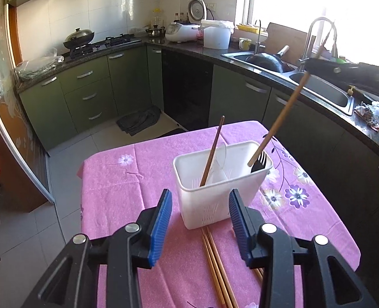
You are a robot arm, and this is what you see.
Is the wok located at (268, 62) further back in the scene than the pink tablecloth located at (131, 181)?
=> Yes
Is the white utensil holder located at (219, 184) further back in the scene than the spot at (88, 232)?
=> No
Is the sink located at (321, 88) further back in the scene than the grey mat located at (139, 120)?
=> No
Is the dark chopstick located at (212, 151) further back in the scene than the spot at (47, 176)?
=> No
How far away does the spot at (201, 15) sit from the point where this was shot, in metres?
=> 1.200 metres
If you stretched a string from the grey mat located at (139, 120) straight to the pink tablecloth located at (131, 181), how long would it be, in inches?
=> 59.4 inches
